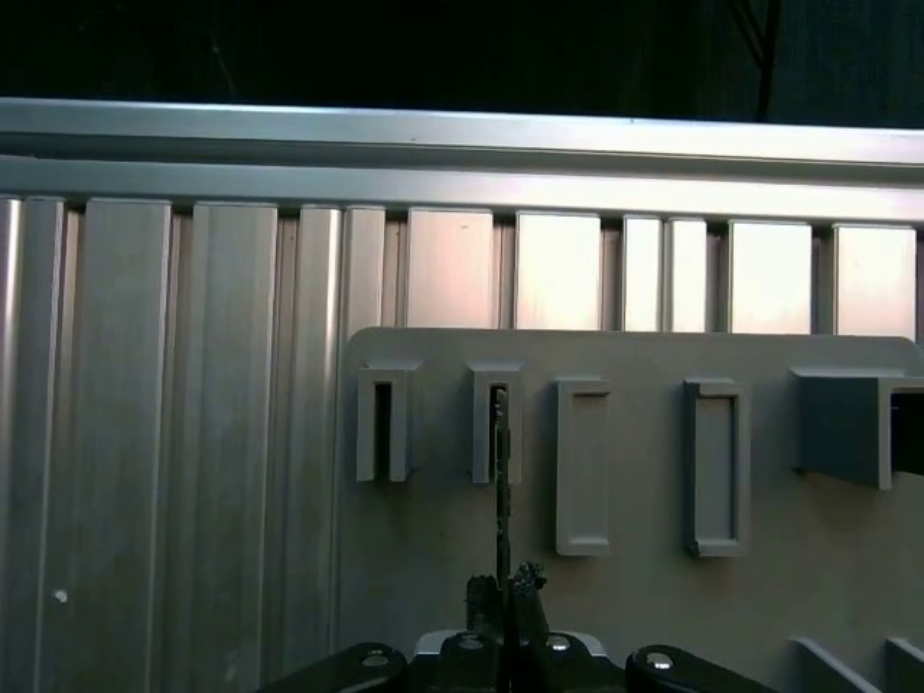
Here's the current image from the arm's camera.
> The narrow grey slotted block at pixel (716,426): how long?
approx. 5.9cm
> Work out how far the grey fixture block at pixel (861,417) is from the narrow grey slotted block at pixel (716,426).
approx. 4.1cm
